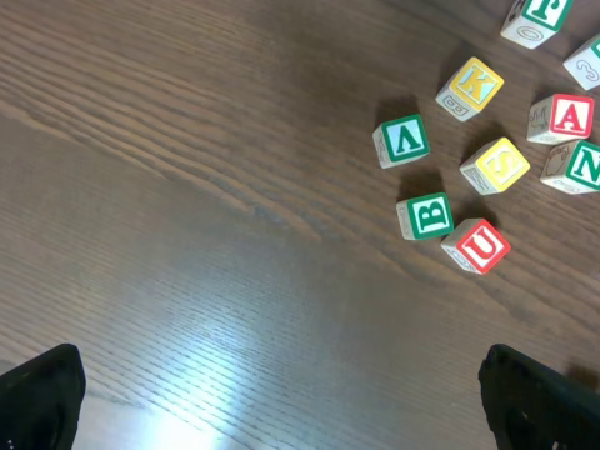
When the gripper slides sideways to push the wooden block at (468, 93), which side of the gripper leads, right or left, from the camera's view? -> right
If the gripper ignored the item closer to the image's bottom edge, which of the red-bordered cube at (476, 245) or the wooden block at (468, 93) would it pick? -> the wooden block
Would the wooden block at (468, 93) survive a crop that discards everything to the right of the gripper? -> no
